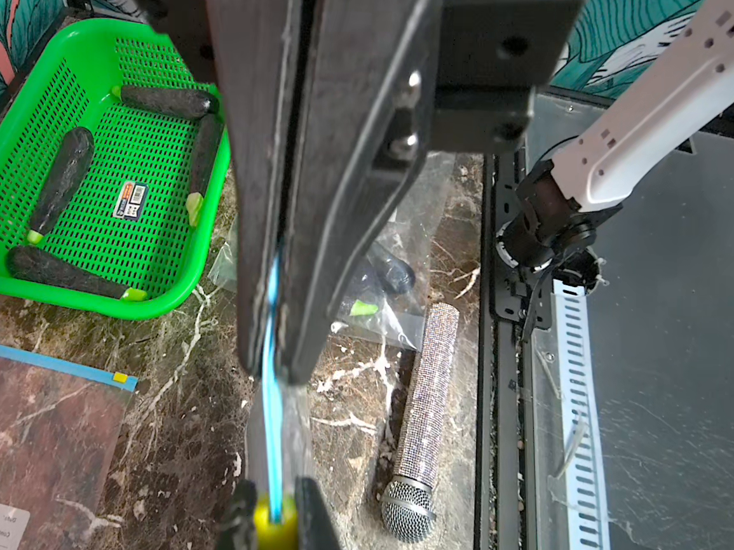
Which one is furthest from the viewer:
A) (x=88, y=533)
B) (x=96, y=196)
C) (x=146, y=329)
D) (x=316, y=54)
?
(x=96, y=196)

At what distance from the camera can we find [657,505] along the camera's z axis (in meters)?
0.53

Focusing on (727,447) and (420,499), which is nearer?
(420,499)

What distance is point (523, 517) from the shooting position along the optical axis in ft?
1.61

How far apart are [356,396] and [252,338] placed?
0.43 metres

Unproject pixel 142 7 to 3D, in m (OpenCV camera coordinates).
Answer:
(-0.056, -0.063, 0.095)

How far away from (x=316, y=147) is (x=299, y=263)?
2.1 cm

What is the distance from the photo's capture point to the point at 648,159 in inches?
16.22

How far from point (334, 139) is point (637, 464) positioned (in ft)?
1.91

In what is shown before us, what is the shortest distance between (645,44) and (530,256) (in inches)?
15.35

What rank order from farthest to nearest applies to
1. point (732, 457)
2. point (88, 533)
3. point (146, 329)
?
point (732, 457) > point (146, 329) > point (88, 533)

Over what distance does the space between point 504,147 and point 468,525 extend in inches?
17.33

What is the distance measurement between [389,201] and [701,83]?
13.10 inches

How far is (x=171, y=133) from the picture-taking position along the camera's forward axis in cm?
57.1

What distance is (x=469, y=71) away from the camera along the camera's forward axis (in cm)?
11.3

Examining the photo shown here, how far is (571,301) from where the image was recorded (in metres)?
0.61

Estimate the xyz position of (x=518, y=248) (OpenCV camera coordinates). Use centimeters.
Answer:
(17.4, -3.2, 56.4)

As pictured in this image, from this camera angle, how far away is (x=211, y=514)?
41.0 centimetres

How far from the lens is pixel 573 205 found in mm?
460

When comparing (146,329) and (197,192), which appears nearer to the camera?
(146,329)

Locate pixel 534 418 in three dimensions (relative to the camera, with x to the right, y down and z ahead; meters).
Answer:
(0.179, 0.149, 0.532)

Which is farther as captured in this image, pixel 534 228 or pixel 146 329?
pixel 534 228

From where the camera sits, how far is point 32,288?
0.36 metres
